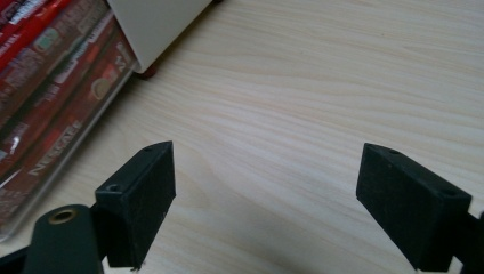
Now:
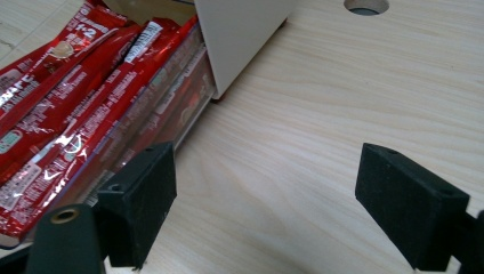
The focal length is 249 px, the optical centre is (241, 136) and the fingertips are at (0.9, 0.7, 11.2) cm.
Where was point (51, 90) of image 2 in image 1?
out of view
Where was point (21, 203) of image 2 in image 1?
out of view
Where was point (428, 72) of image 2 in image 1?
[360, 40]
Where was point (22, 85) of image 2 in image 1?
out of view
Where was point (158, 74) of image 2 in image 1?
[44, 35]
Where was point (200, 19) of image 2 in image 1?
out of view
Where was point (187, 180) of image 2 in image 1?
[109, 160]
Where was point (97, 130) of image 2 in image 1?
out of view
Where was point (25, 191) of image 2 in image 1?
out of view
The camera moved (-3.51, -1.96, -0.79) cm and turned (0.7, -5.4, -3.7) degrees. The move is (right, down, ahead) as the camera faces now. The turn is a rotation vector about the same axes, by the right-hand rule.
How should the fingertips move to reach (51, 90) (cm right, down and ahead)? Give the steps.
Same point in image 1: out of view, so can't triangulate
Depth ≈ 13.7 cm
Right of the camera ≈ -10.6 cm
Down from the camera ≈ -2.6 cm
From the fingertips = (right, down, depth) - fingertips = (-10.6, -2.6, 13.7) - (0.9, 0.7, 11.2) = (-11.5, -3.3, 2.5) cm
Between the fingers? no
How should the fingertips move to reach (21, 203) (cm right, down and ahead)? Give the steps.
Same point in image 1: out of view, so can't triangulate
Depth ≈ 12.1 cm
Right of the camera = (x - centre x) × depth / focal length = (21 - 241) × 12.1 / 249 = -10.7 cm
Down from the camera = (y - centre y) × depth / focal length = (203 - 136) × 12.1 / 249 = 3.3 cm
From the fingertips = (right, down, depth) - fingertips = (-10.7, 3.3, 12.1) - (0.9, 0.7, 11.2) = (-11.6, 2.6, 0.9) cm
Between the fingers? no
